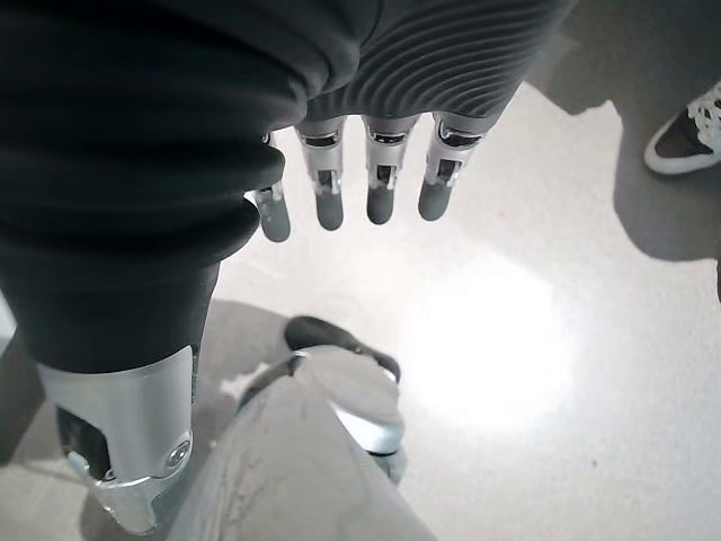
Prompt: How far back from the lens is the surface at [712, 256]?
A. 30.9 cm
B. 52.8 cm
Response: B

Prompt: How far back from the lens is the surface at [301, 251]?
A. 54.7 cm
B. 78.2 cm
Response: A

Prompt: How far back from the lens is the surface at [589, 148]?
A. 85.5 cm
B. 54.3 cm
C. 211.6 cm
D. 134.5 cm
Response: B

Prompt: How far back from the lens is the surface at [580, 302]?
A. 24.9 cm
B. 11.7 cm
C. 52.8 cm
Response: C

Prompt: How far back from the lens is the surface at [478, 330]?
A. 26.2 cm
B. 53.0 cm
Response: B

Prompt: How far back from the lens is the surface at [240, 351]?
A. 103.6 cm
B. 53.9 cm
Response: B

